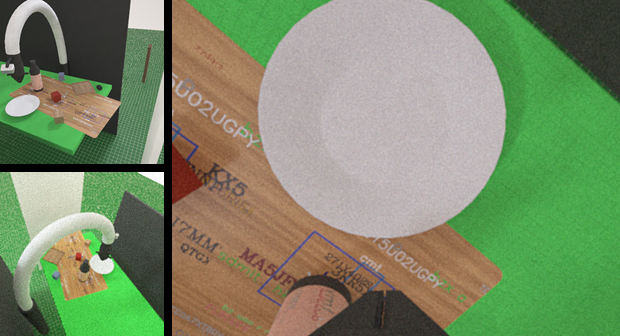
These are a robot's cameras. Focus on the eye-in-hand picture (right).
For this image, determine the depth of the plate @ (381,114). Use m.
0.242 m

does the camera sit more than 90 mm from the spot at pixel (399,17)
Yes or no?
yes

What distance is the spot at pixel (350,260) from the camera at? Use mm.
285 mm

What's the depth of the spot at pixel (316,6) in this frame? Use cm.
22.4 cm

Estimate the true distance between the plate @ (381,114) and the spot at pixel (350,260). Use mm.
135 mm

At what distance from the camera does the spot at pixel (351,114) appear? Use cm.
24.2 cm

